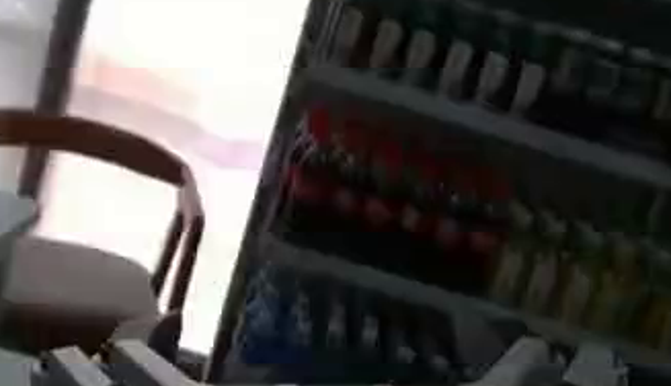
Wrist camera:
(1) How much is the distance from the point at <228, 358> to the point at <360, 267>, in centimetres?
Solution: 34 cm
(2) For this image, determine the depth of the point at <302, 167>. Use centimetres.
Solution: 132 cm
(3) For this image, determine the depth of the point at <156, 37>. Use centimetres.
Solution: 184 cm
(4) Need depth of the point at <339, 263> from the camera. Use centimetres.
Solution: 135 cm
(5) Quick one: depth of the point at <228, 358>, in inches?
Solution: 56 in
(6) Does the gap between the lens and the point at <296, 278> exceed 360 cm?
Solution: no
